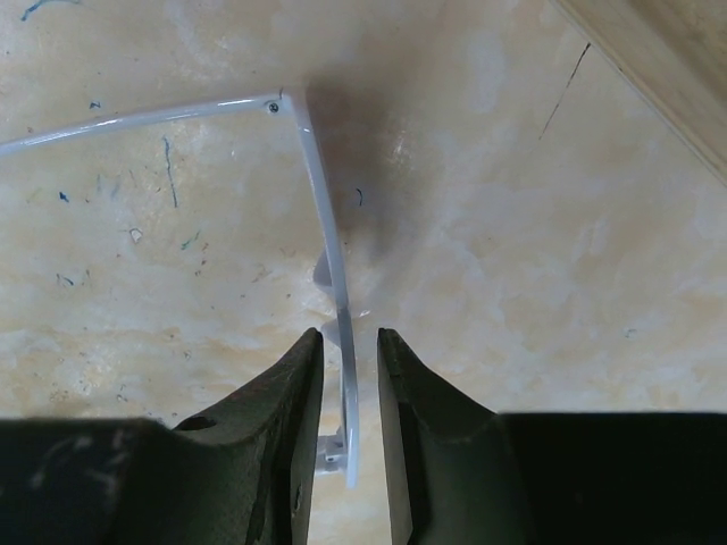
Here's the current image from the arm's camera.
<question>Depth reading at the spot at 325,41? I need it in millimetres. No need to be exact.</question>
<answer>136 millimeters</answer>
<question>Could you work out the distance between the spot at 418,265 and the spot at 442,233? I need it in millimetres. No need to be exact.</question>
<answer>16 millimeters</answer>
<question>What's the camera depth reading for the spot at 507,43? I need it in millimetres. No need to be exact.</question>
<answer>140 millimeters</answer>
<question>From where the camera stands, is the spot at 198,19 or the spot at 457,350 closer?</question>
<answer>the spot at 198,19</answer>
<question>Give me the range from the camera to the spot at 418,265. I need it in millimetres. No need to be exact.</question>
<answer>177 millimeters</answer>
